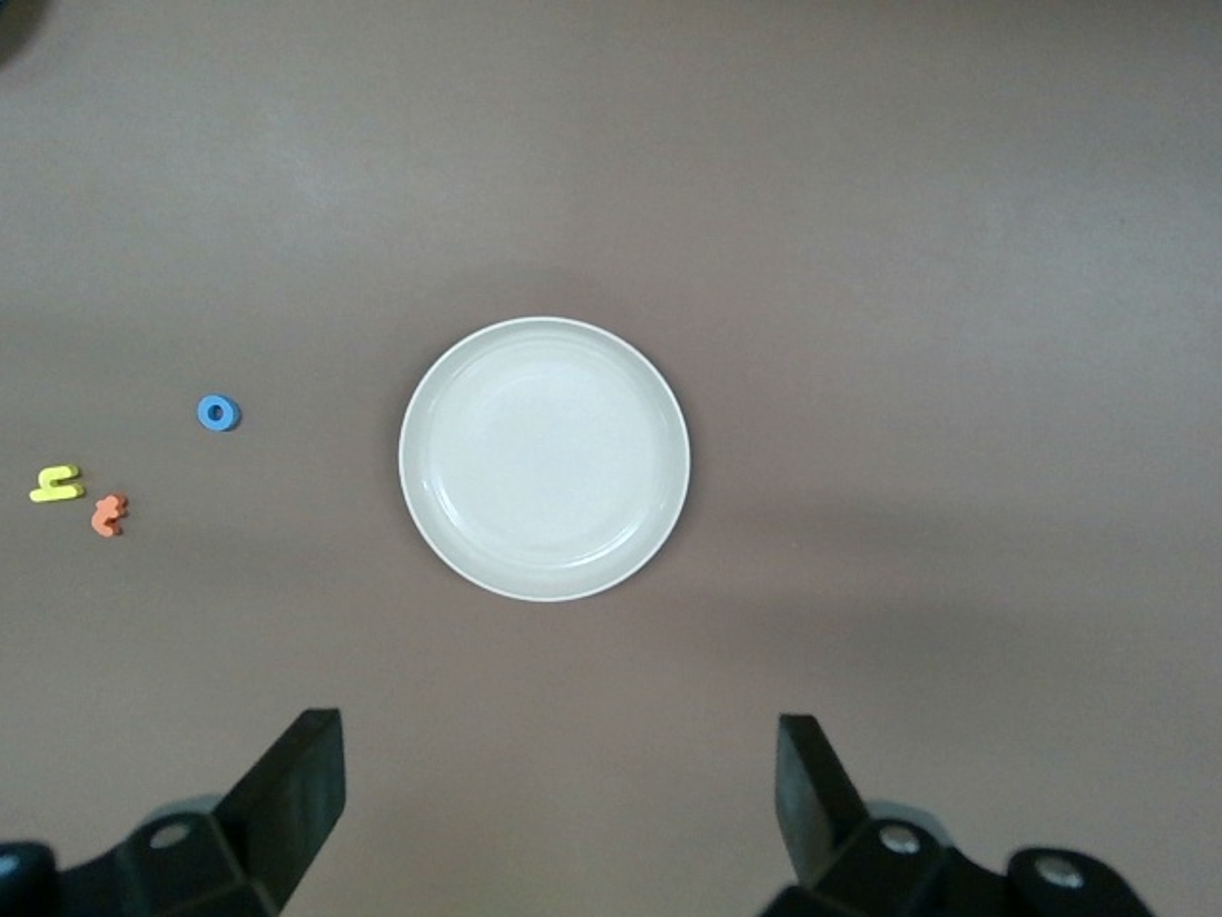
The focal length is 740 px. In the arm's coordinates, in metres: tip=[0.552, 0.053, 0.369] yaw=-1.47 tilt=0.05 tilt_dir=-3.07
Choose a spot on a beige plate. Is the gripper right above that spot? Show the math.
Beige plate: pixel (545, 461)
Spot straight below the gripper: (596, 462)
Gap right in the image ≈ -0.036 m
Gap up in the image ≈ 0.001 m
Image right, in the arm's axes = (cos(yaw), sin(yaw)) = (cos(-1.47), sin(-1.47)) = (0.101, -0.995)
Image up, in the arm's axes = (-sin(yaw), cos(yaw)) = (0.995, 0.101)
Move = gap right × image right + gap up × image up = -0.036 × (0.101, -0.995) + 0.001 × (0.995, 0.101) = (-0.003, 0.036) m
Goal = tip + move = (0.552, 0.053) + (-0.003, 0.036) = (0.549, 0.089) m
Length of the move = √((-0.003)² + 0.036²) = 0.036 m
Lined up (within 0.02 m)? 0.036 ≥ 0.02, so no
